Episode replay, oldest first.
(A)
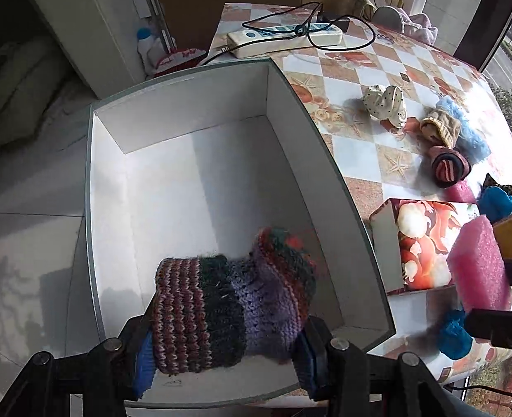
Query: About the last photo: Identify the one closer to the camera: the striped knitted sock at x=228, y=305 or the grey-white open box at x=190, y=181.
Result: the striped knitted sock
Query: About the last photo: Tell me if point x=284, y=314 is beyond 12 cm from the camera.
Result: no
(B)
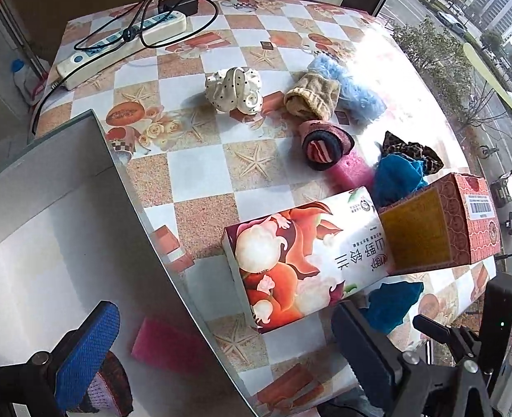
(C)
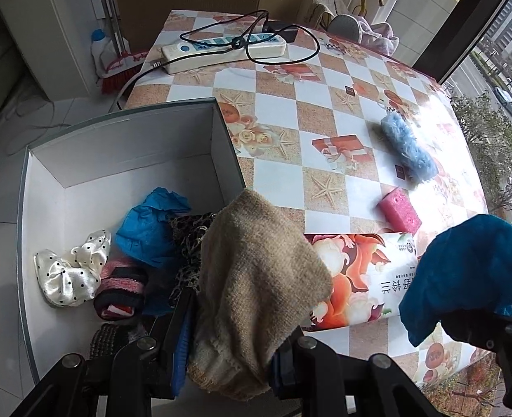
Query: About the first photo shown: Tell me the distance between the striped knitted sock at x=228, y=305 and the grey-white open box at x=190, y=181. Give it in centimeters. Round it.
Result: 22 cm
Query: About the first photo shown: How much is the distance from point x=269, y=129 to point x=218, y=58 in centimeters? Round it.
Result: 19 cm
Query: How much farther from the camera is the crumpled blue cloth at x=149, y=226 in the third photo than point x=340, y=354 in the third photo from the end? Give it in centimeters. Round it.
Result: 17 cm
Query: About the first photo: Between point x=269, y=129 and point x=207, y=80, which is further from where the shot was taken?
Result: point x=269, y=129
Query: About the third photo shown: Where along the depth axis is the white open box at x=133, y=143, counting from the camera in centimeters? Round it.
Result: 25 cm
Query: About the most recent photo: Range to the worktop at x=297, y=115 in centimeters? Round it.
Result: 38 cm
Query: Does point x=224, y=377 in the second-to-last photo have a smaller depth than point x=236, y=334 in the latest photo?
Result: no
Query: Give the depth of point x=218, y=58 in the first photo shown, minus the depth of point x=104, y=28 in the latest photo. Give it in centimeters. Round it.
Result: -45 cm
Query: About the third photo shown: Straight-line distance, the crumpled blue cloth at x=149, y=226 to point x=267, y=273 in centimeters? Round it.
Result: 20 cm
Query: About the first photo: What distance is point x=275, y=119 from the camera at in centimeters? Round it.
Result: 30 cm
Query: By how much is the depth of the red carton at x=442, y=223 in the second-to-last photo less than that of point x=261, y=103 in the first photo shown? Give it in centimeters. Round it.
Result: 12 cm
